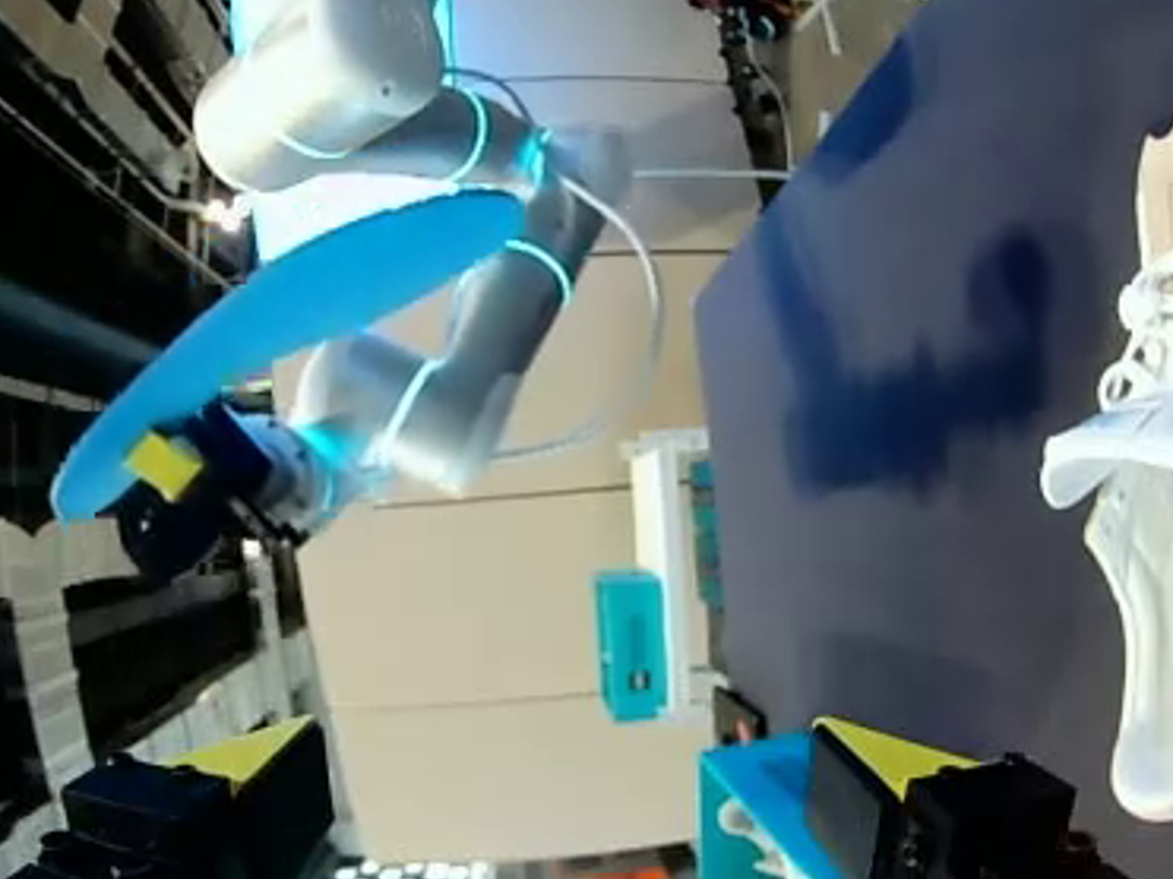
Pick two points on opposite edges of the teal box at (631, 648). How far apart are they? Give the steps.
Actual span ≈ 41.9 cm
Endpoints: (627, 570), (636, 718)
Span in pixels = √((636 − 627)² + (718 − 570)²) = 148 px
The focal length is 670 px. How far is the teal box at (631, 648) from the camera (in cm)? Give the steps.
Depth = focal length × actual span ÷ span in pixels = 670 × 41.9 ÷ 148 = 189.7 cm
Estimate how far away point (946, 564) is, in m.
0.46
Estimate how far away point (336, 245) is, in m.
0.21
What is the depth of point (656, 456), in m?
1.81
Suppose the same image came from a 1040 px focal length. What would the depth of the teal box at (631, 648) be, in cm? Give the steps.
Depth = focal length × actual span ÷ span in pixels = 1040 × 41.9 ÷ 148 = 294.4 cm
